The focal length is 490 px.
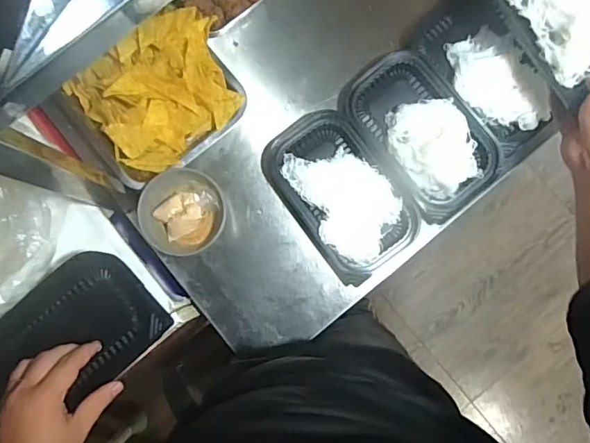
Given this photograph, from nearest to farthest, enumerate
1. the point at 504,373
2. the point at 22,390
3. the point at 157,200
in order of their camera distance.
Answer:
the point at 22,390 → the point at 157,200 → the point at 504,373

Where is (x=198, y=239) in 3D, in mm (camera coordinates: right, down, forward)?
(-132, 24, 665)

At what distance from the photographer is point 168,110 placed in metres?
0.66

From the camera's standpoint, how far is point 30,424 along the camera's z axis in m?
0.45

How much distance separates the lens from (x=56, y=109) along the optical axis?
697 mm

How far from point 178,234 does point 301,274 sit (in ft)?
0.58

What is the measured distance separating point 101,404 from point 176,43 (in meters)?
0.44

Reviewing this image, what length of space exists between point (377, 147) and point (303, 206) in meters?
0.13

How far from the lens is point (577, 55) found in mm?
602

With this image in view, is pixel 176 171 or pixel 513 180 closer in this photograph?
pixel 176 171

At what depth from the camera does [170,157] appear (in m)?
0.67

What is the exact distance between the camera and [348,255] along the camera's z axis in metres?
0.65

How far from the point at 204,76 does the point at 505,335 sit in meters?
1.26

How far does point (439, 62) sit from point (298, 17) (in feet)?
0.71

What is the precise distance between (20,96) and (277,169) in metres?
0.38

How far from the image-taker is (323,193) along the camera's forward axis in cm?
66.7

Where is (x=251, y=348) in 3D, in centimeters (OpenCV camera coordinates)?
(-6.1, 17.9, 68.6)

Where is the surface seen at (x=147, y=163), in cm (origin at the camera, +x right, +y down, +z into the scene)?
(-20.3, -8.0, 67.0)

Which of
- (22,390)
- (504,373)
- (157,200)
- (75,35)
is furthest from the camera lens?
(504,373)

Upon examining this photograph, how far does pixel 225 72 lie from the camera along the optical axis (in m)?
0.68

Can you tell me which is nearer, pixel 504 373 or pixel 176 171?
pixel 176 171

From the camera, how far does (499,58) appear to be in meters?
0.67

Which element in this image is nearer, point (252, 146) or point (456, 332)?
point (252, 146)
